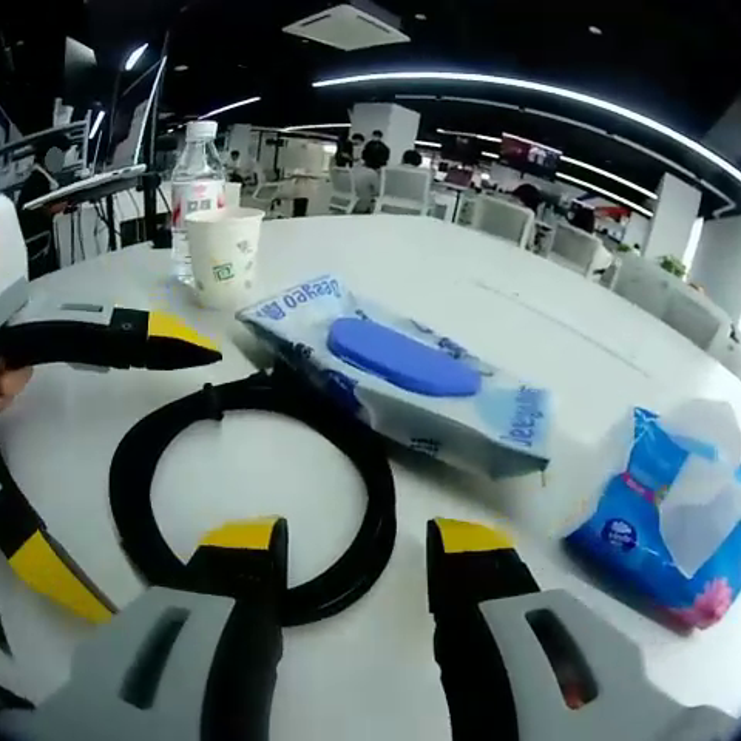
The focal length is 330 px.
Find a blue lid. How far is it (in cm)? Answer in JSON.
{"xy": [371, 346], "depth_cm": 21.7}
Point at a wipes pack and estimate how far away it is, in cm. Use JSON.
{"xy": [399, 374], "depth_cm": 19.3}
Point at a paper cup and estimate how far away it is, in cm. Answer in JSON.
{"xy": [223, 238], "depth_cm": 23.8}
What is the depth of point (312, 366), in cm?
18.1
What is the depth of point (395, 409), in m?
0.159
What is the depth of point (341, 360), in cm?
20.8
